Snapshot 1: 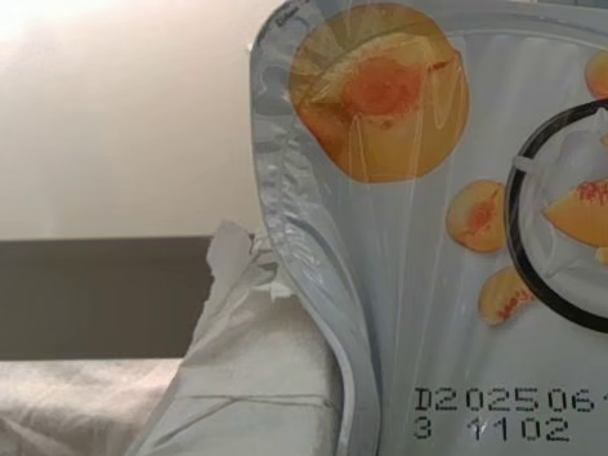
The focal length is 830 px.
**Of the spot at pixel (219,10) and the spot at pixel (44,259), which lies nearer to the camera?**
spot at pixel (44,259)

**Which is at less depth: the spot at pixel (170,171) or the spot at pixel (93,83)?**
spot at pixel (170,171)

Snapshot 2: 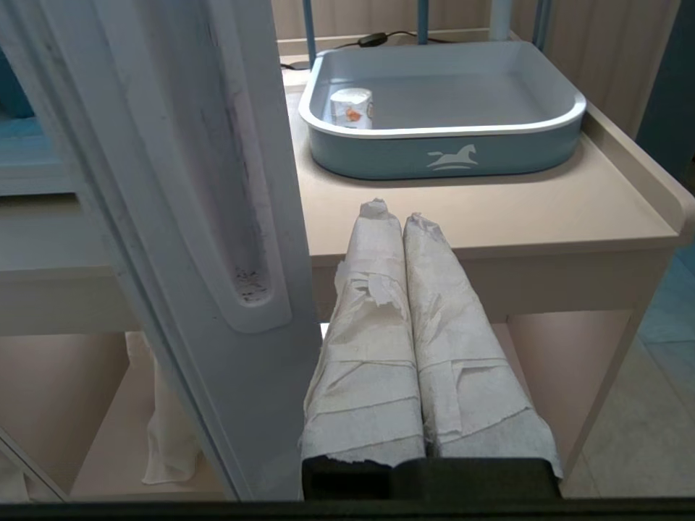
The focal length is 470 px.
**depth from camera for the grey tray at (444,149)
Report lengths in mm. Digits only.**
516

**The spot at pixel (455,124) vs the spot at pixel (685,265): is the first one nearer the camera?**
yes

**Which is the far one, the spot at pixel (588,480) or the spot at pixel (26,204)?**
spot at pixel (588,480)

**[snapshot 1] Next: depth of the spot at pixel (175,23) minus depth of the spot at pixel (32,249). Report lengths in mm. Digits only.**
171

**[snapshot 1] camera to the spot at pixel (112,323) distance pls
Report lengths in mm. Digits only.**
490

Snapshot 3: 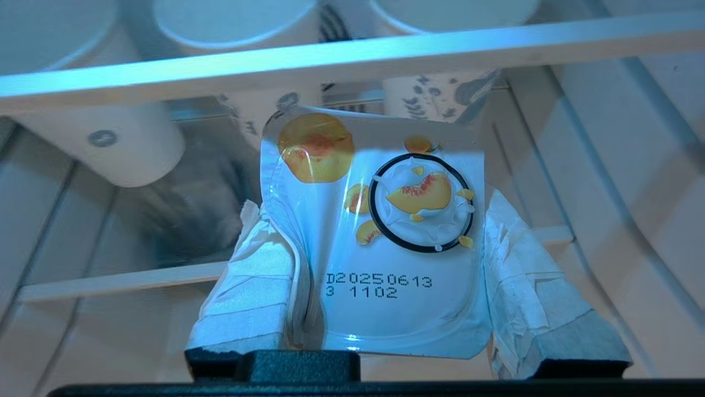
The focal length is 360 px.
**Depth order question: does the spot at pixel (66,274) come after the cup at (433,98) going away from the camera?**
yes

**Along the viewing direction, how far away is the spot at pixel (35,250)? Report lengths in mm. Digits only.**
205

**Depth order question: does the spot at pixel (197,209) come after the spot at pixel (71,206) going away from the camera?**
yes

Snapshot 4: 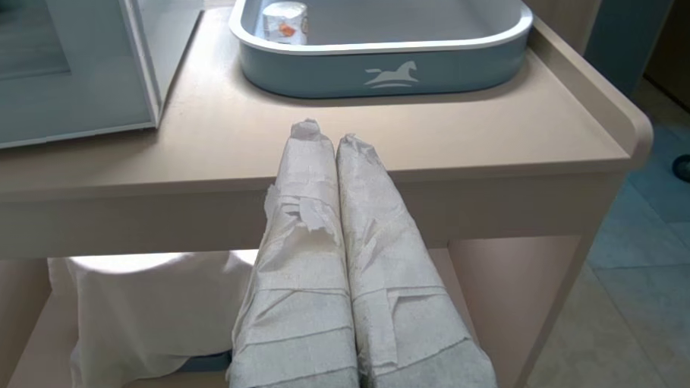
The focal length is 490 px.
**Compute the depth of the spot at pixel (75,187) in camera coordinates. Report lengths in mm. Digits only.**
424

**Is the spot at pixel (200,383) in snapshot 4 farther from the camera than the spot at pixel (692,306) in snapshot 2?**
no

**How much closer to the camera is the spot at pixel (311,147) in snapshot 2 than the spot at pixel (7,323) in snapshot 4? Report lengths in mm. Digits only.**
200

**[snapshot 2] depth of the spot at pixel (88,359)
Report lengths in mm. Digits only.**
859

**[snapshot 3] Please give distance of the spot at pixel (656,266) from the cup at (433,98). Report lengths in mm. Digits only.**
117

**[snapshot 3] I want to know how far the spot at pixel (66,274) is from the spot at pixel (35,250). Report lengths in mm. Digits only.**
26

